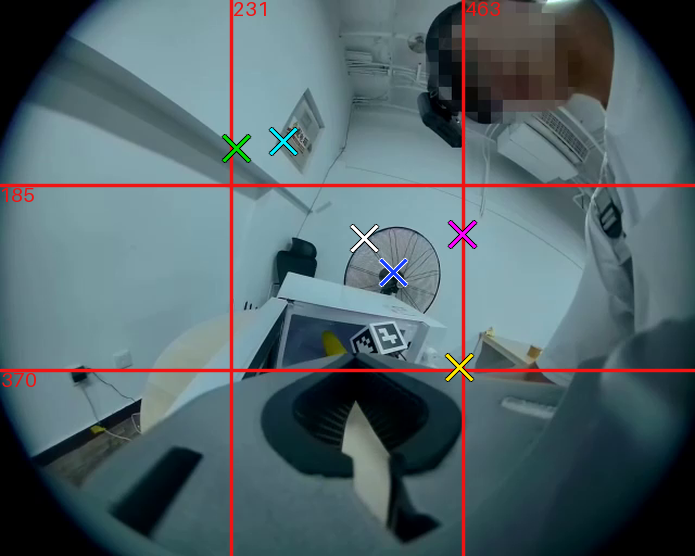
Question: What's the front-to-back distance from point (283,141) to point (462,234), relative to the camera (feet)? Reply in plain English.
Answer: Something like 2.0 ft.

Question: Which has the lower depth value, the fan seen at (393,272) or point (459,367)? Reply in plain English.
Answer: Pretty sure it's the fan seen at (393,272).

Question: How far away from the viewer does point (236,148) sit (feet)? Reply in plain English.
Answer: 1.9 ft.

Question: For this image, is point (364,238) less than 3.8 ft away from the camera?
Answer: no

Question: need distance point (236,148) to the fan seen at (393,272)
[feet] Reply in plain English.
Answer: Just about 4.0 ft.

